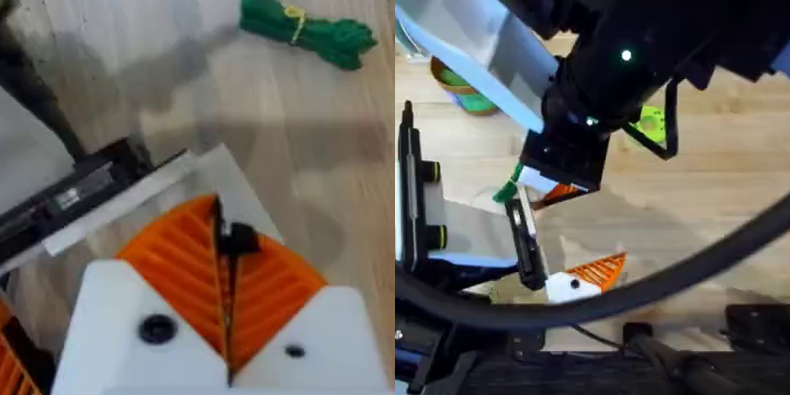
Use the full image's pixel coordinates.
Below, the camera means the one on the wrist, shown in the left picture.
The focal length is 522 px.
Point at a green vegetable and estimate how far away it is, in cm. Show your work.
Pixel: (306, 29)
Opposite edges: (240, 1), (366, 51)
Apparent size = √((366 - 240)² + (51 - 1)²) = 136 px
Real size ≈ 9.6 cm
Distance = focal length × real size / apparent size = 522 × 9.6 / 136 = 36.8 cm
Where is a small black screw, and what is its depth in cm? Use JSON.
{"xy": [238, 241], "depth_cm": 18.3}
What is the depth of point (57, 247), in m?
0.22
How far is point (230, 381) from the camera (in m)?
0.13
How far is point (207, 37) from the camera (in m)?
0.39
